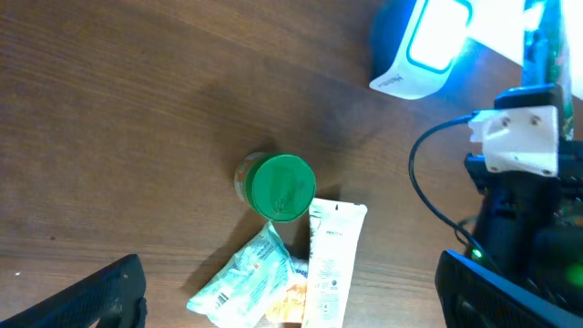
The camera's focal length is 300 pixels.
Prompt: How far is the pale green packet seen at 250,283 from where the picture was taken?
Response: About 332 mm.

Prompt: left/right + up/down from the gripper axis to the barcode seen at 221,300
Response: Left 78 mm; down 208 mm.

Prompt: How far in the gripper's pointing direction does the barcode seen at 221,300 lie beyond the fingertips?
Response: About 157 mm.

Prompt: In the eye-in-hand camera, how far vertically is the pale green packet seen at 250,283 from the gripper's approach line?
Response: Down 194 mm.

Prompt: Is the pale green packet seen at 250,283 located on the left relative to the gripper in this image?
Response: Yes.

